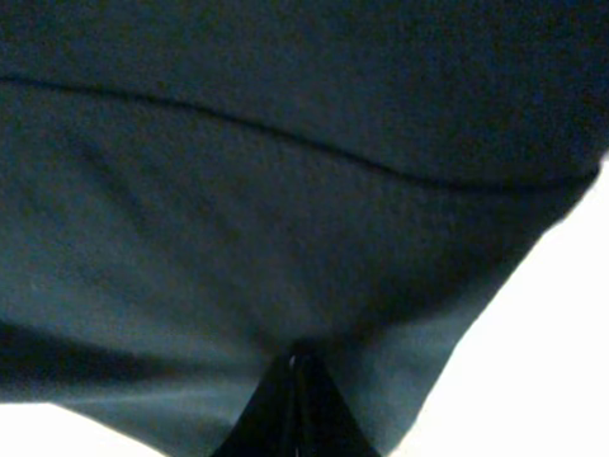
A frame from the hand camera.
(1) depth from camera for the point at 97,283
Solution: The camera is 0.105 m from the point at 97,283.
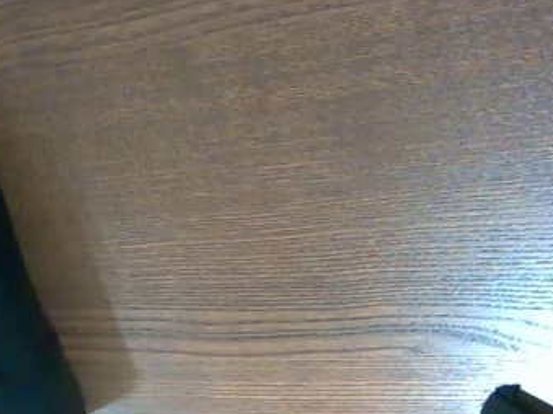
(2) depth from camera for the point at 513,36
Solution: The camera is 0.229 m from the point at 513,36.
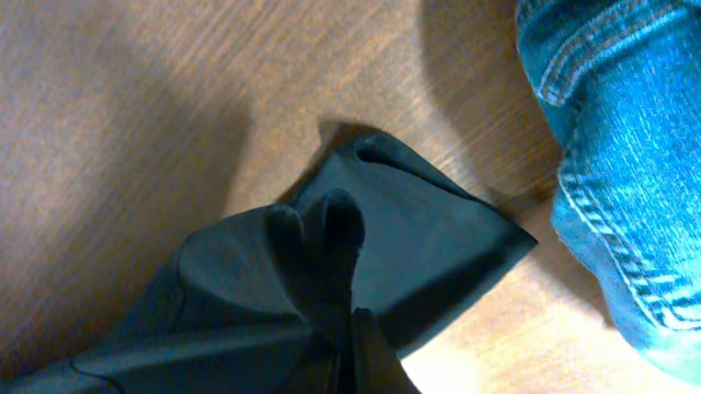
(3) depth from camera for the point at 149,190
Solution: The camera is 0.218 m from the point at 149,190.
